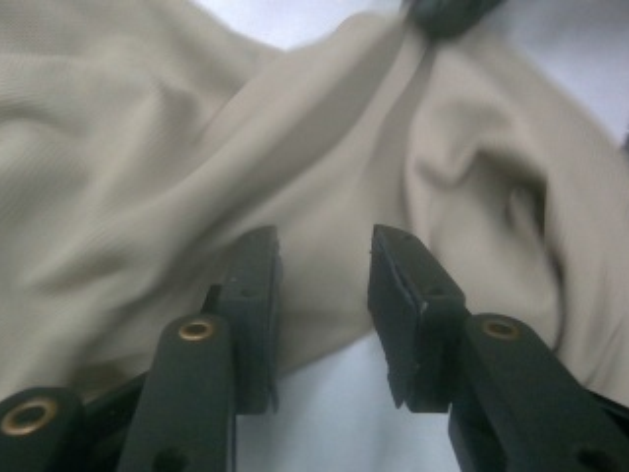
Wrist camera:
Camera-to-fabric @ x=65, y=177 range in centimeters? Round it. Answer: 10
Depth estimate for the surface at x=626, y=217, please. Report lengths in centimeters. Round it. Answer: 13
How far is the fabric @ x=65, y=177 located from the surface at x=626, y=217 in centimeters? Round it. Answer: 16
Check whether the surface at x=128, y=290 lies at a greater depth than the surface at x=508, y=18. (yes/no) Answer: no
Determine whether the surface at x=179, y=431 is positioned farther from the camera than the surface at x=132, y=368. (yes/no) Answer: no
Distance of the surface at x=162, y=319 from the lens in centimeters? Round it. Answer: 10
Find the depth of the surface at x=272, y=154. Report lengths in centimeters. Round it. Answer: 11
